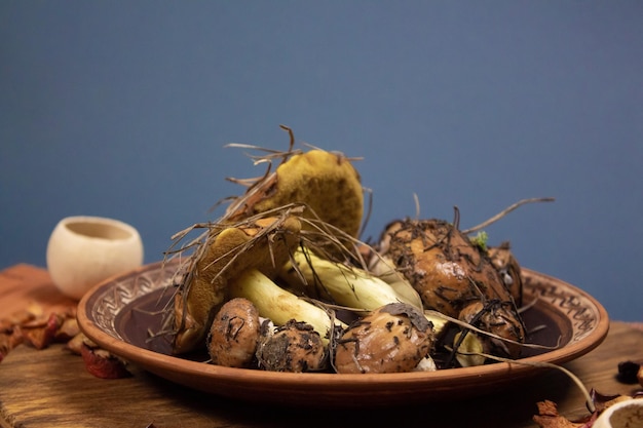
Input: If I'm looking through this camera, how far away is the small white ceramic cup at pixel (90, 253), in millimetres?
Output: Roughly 722 mm.
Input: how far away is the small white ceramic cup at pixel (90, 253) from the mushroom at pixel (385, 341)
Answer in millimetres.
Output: Roughly 319 mm.
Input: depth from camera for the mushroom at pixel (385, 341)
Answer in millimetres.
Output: Roughly 461 mm.
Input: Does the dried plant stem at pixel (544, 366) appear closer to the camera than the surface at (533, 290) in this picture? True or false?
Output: True.
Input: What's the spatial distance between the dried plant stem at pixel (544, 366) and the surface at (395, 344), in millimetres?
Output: Roughly 65 mm.
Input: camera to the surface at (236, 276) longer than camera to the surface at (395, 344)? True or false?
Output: True.
